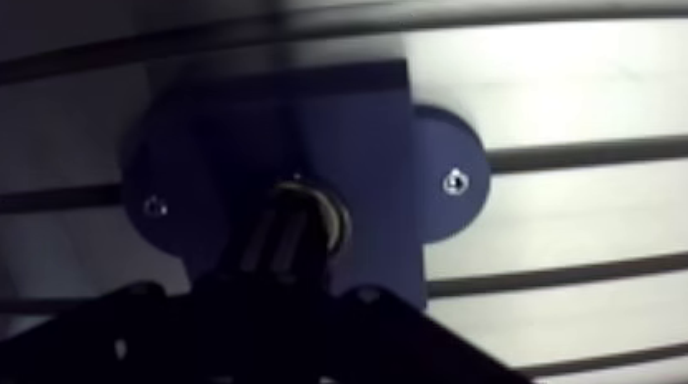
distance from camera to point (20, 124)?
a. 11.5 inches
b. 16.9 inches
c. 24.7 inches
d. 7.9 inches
d
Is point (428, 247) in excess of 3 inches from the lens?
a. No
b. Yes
b
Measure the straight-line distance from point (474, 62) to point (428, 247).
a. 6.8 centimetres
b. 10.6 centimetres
a
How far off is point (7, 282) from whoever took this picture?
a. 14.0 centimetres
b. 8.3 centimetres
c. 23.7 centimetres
c
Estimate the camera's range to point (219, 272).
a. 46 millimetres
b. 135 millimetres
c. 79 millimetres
b
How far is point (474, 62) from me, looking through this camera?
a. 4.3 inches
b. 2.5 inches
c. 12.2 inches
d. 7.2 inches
d
